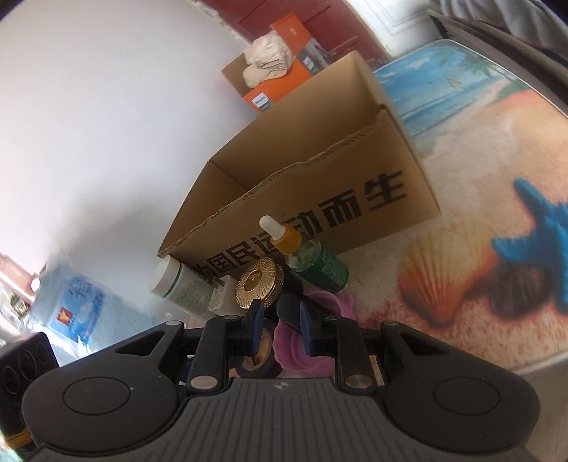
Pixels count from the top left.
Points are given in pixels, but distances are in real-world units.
Length of the straight line joining pixel (197, 27) and pixel (282, 44)?
=> 33.2 in.
how far away is pixel (153, 194) from the camera in this shot
=> 37.6 in.
Find the depth of pixel (197, 27).
=> 51.8 in.
What's the depth to pixel (215, 148)?
=> 48.7 in.
How far back from the lens is pixel (303, 46)?
=> 44.5 in.
Say the depth of pixel (282, 44).
=> 40.4 in.
How far away does pixel (373, 202) sit from the point where this was shot?
=> 7.7 in.
Find the depth of pixel (406, 283).
=> 7.4 in.
